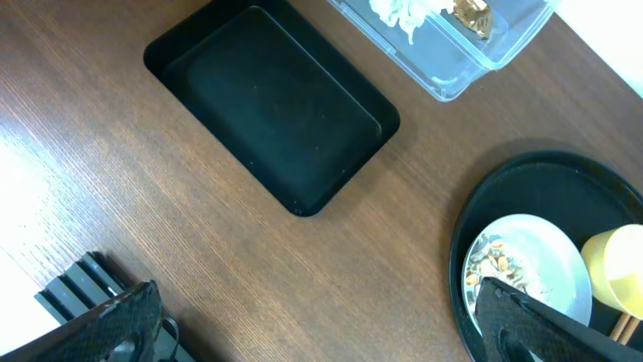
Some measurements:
Prompt: Tell me the up/down offset of the black tray located at x=262, y=79 relative to the end effector's line of sight in the wrist image.
Response: Up: 5 millimeters

Prompt: How far apart sideways are the gripper tips and the black tray located at x=262, y=79, and in what direction?
Response: Left: 77 millimeters

